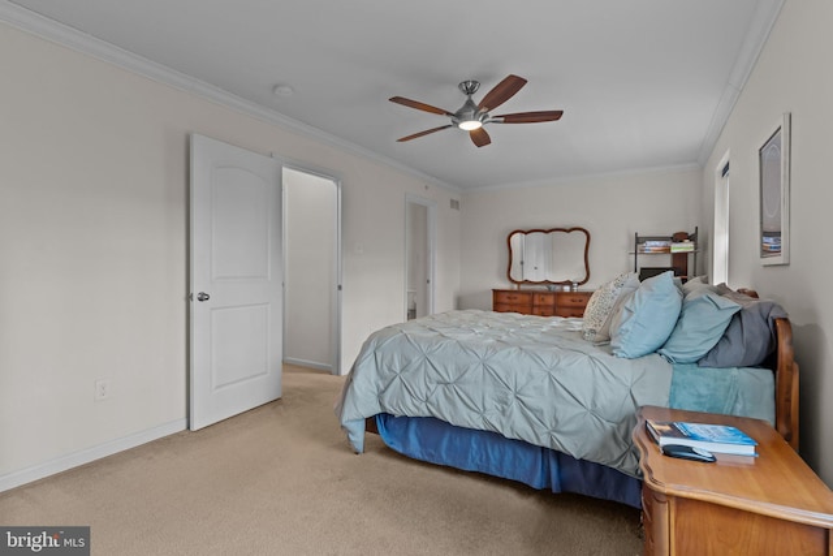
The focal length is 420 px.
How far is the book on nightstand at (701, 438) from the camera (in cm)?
130.9
